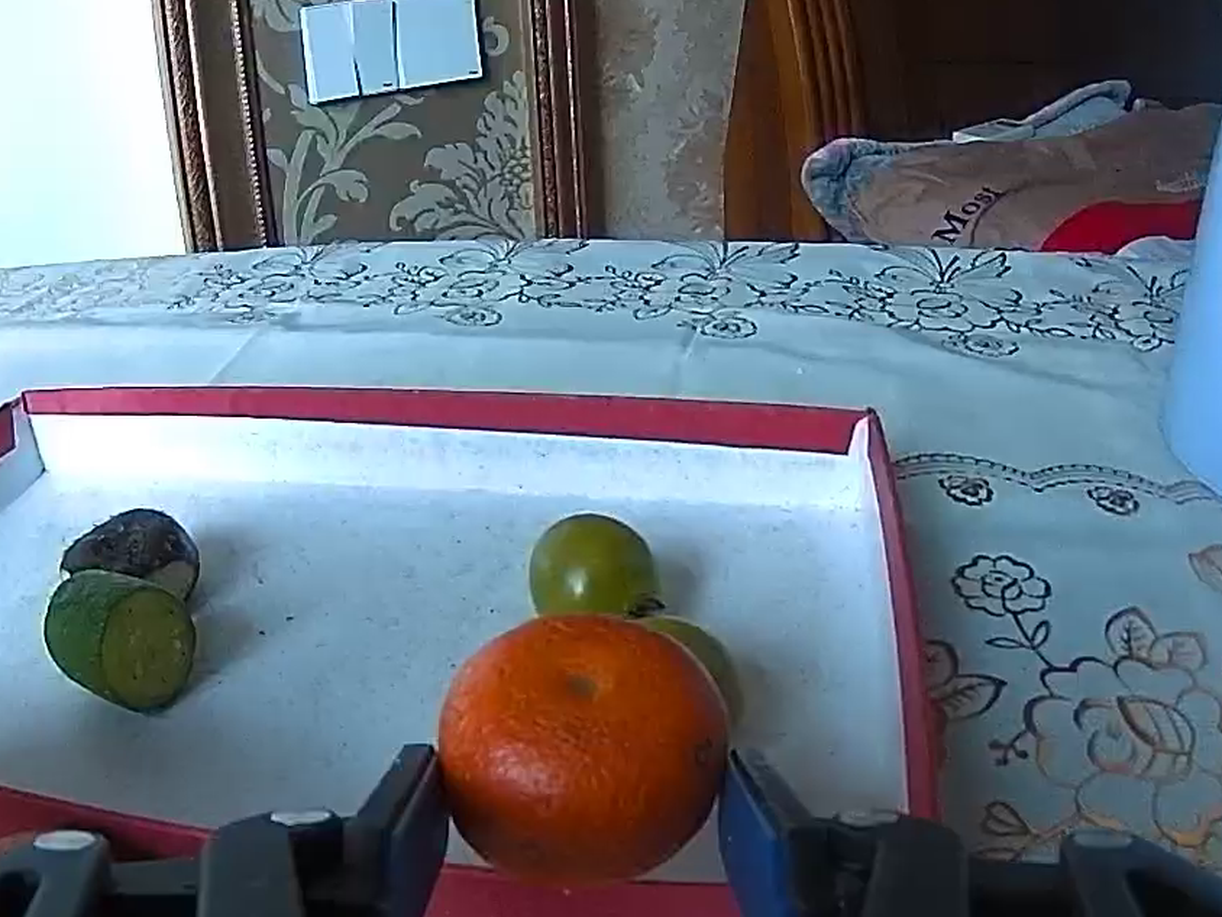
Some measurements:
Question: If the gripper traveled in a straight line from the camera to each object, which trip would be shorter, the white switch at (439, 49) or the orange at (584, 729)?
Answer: the orange

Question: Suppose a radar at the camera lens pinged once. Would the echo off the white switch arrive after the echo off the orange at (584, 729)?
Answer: yes

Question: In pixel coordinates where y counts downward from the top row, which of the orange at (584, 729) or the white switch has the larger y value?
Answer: the orange

